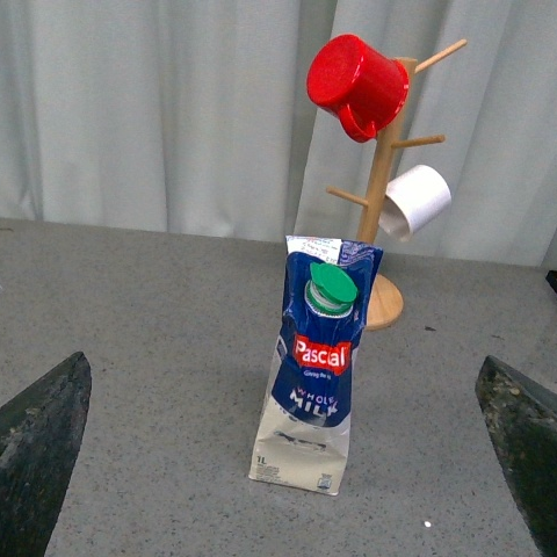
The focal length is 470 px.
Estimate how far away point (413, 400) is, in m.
0.465
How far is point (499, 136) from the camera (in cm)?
60.8
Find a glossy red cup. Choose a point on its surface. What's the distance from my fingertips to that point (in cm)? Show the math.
Where the fingertips would meet: pixel (284, 369), depth ≈ 10.2 cm
Glossy red cup: pixel (360, 86), depth ≈ 39.8 cm
Ahead = object depth - fingertip depth = 39.8 - 10.2 = 29.6 cm
Right of the fingertips ≈ 9.6 cm
Down from the fingertips ≈ -19.0 cm
Straight-line distance = √(ahead² + right² + down²) = √(29.6² + 9.6² + (-19.0)²) = 36.5 cm
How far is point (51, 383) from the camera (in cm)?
8.5
